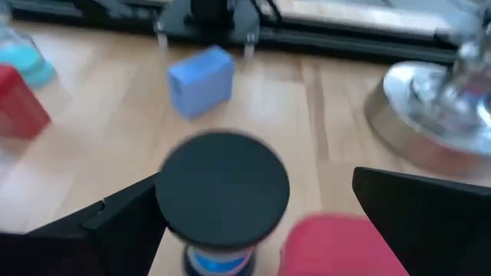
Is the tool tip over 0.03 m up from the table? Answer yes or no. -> yes
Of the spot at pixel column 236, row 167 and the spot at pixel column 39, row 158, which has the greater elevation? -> the spot at pixel column 236, row 167
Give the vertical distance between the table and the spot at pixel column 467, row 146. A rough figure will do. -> approximately 0.03 m
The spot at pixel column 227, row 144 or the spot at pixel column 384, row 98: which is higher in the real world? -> the spot at pixel column 227, row 144
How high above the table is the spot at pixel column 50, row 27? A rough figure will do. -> approximately 0.00 m
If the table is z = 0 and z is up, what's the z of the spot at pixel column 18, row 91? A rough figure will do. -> approximately 0.04 m
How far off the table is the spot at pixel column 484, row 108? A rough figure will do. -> approximately 0.05 m
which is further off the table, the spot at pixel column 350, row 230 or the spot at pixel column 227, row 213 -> the spot at pixel column 227, row 213
